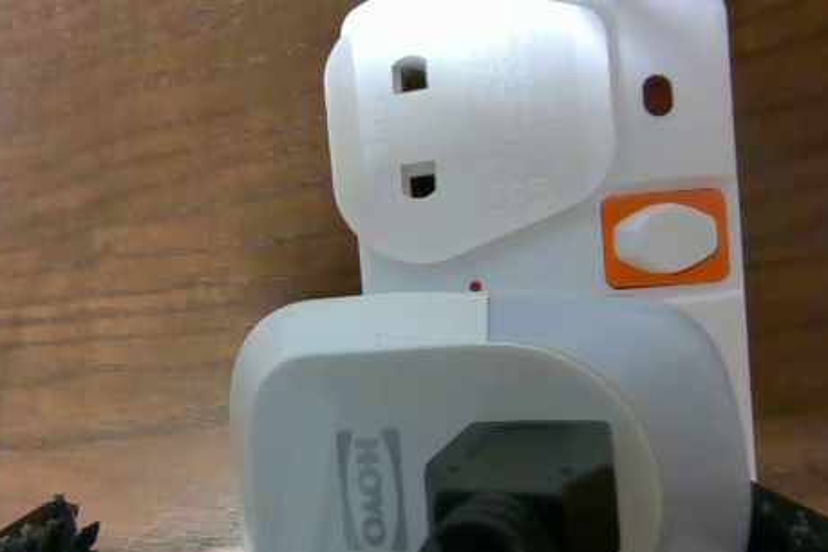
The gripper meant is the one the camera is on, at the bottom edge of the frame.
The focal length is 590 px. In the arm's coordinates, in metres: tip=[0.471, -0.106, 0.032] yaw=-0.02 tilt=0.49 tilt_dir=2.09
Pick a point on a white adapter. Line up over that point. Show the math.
White adapter: pixel (369, 377)
Where the gripper would land: (353, 539)
Gap right in the image ≈ 0.006 m
Gap up in the image ≈ 0.027 m
Image right, in the arm's axes = (cos(yaw), sin(yaw)) = (cos(-0.02), sin(-0.02)) = (1.000, -0.020)
Image up, in the arm's axes = (-sin(yaw), cos(yaw)) = (0.020, 1.000)
Move = gap right * image right + gap up * image up = 0.006 * (1.000, -0.020) + 0.027 * (0.020, 1.000) = (0.007, 0.027) m
Target = tip + move = (0.471, -0.106) + (0.007, 0.027) = (0.478, -0.079) m
Length of the move = sqrt(0.007^2 + 0.027^2) = 0.028 m
Already lined up (within 0.02 m)? 0.028 >= 0.02, so no
